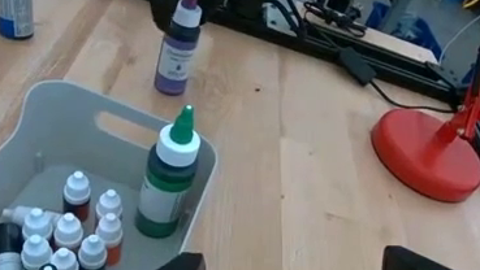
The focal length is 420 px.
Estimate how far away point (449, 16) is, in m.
3.534
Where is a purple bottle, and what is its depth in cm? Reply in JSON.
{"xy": [180, 43], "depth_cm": 41.2}
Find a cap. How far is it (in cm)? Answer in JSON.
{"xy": [76, 190], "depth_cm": 28.9}
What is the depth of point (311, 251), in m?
0.375
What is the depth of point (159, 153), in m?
0.274
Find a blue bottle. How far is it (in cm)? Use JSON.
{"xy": [14, 31], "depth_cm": 42.0}
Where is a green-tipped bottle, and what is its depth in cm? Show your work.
Location: (173, 153)
Opposite edges: (147, 165), (194, 176)
Size in the image = √((194 - 147)² + (176 - 165)²) = 48 px
Real size ≈ 3.3 cm
Depth = focal length · real size / size in the image = 420 · 3.3 / 48 = 28.9 cm
